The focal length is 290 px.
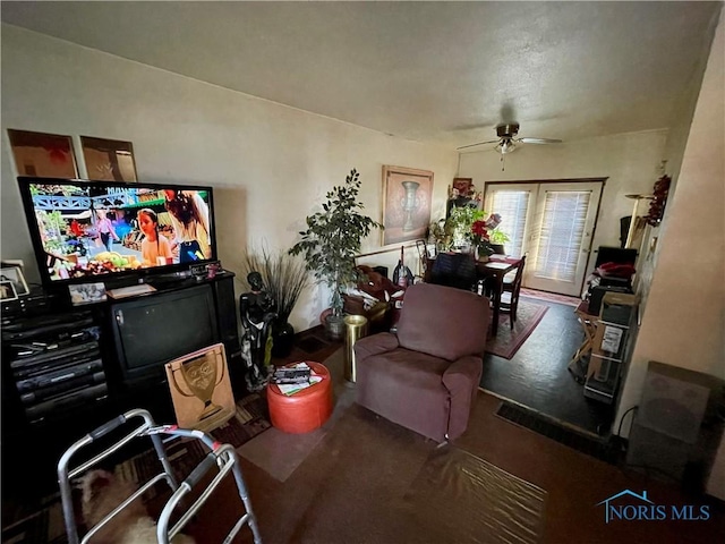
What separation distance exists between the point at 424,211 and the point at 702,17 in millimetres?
3753

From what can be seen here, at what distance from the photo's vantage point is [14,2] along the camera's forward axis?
135 cm

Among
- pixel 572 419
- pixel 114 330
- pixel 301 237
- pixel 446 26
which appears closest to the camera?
pixel 446 26

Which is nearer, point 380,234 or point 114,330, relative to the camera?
point 114,330

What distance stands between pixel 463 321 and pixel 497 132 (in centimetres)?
231

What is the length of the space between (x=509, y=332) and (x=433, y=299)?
1.84 metres

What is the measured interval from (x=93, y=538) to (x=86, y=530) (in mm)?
136

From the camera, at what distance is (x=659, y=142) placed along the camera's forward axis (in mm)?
3812

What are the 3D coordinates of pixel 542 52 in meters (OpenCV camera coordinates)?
(1.07, -1.31, 1.74)

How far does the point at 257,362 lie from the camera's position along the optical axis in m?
2.53

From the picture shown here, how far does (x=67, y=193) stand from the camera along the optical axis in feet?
5.36

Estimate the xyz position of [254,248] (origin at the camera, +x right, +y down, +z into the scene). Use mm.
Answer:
(-1058, -227, 2861)

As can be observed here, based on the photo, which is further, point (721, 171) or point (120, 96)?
point (120, 96)

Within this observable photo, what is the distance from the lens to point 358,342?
221 cm

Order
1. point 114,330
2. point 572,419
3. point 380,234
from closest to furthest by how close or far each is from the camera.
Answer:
point 114,330 → point 572,419 → point 380,234

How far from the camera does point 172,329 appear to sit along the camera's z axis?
202 cm

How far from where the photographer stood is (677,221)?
1.59m

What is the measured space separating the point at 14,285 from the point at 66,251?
10.8 inches

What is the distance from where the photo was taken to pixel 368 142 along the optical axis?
380cm

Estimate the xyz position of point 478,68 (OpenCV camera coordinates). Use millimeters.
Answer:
(775, -1358, 1954)

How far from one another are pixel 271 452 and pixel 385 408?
793 mm

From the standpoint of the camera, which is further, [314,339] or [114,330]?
[314,339]

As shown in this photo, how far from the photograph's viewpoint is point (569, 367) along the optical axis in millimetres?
2805
